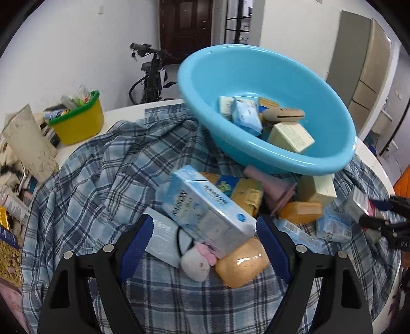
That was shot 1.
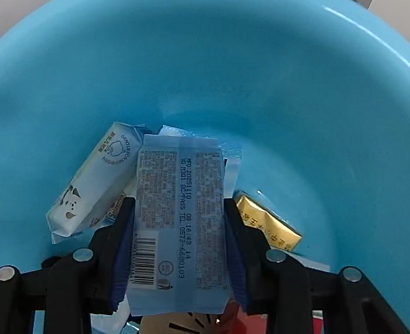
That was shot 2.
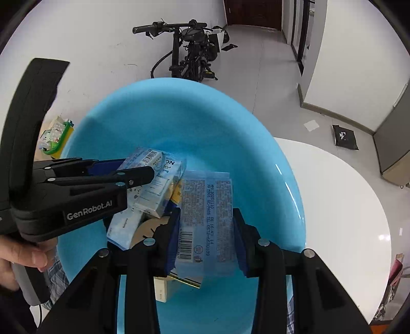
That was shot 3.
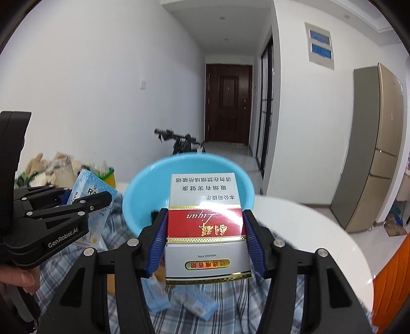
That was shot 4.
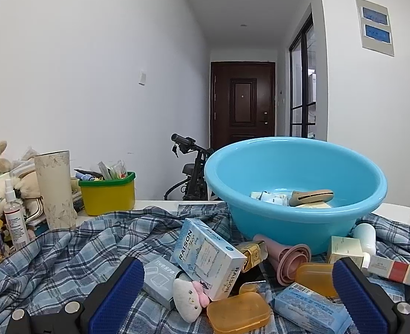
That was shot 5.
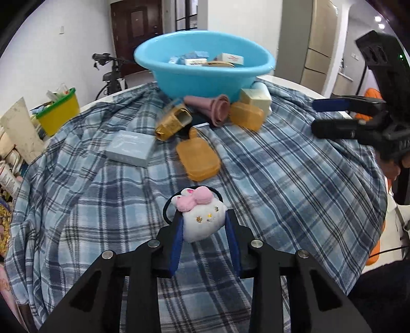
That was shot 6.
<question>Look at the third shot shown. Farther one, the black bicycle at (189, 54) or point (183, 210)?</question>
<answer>the black bicycle at (189, 54)</answer>
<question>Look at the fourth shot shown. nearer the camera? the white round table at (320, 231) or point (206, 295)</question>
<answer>point (206, 295)</answer>
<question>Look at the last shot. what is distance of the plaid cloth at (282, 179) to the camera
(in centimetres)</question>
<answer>19.4cm</answer>
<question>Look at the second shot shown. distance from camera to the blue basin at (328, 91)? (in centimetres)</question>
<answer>9.1cm</answer>
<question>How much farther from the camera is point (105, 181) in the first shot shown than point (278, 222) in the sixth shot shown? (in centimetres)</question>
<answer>5.4cm</answer>
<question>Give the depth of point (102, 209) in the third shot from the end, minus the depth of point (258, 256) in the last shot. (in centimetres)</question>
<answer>9.3cm</answer>
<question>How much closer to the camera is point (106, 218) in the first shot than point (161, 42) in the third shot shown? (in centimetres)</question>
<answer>82.3cm</answer>
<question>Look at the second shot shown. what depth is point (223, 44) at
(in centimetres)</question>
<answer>9.6cm</answer>
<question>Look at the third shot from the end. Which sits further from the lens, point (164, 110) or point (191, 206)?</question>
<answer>point (164, 110)</answer>
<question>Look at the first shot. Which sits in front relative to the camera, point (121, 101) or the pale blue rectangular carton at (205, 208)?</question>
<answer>the pale blue rectangular carton at (205, 208)</answer>
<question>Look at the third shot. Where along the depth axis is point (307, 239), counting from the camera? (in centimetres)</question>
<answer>19.6cm</answer>
